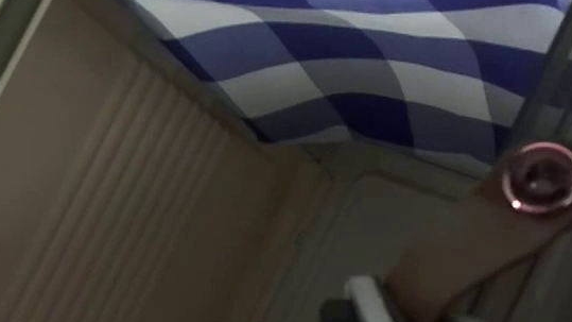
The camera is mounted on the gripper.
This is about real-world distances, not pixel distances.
The spot at pixel (310, 91) lies at a distance from the spot at pixel (193, 102) of about 7.1 cm.
The scene depth at the spot at pixel (345, 99) is 39.5 cm.
In the comparison between the spot at pixel (310, 91) and the spot at pixel (271, 249), the closer to the camera is the spot at pixel (310, 91).
In this image, the depth of the spot at pixel (193, 102) is roughly 42.2 cm.
